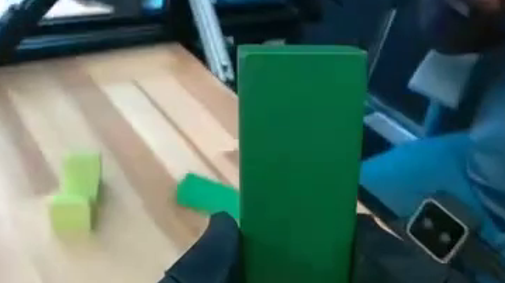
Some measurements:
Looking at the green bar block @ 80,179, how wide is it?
It measures about 3.0 centimetres.

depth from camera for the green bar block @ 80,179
It's 36.3 centimetres away.

